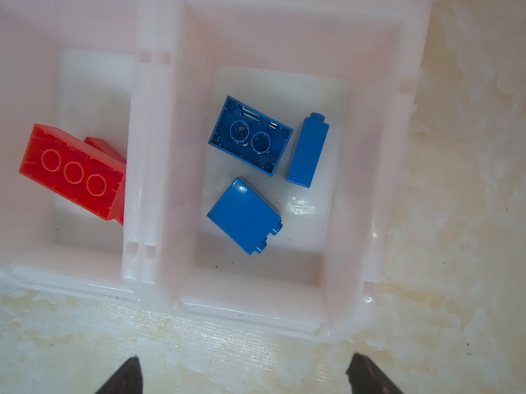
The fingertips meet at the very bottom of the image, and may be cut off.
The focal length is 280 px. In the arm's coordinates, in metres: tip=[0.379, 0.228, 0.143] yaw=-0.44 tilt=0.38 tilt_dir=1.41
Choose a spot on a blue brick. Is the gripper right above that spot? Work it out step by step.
Blue brick: pixel (315, 130)
Going straight down, the gripper lands at: (259, 265)
Gap right in the picture ≈ 0.035 m
Gap up in the picture ≈ 0.090 m
Picture right, in the arm's axes = (cos(yaw), sin(yaw)) = (cos(-0.44), sin(-0.44)) = (0.905, -0.426)
Picture up, in the arm's axes = (-sin(yaw), cos(yaw)) = (0.426, 0.905)
Move = gap right · picture right + gap up · picture up = 0.035 · (0.905, -0.426) + 0.090 · (0.426, 0.905) = (0.070, 0.067) m
New position = tip + move = (0.379, 0.228) + (0.070, 0.067) = (0.449, 0.295) m
Length of the move = √(0.070² + 0.067²) = 0.097 m
Lined up (within 0.02 m)? 0.097 ≥ 0.02, so no
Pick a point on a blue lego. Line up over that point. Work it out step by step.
Blue lego: pixel (248, 135)
Going straight down, the gripper lands at: (259, 265)
Gap right in the picture ≈ -0.007 m
Gap up in the picture ≈ 0.090 m
Picture right, in the arm's axes = (cos(yaw), sin(yaw)) = (cos(-0.44), sin(-0.44)) = (0.905, -0.426)
Picture up, in the arm's axes = (-sin(yaw), cos(yaw)) = (0.426, 0.905)
Move = gap right · picture right + gap up · picture up = -0.007 · (0.905, -0.426) + 0.090 · (0.426, 0.905) = (0.032, 0.084) m
New position = tip + move = (0.379, 0.228) + (0.032, 0.084) = (0.411, 0.312) m
Length of the move = √(0.032² + 0.084²) = 0.090 m
Lined up before the move (within 0.02 m)? 0.090 ≥ 0.02, so no
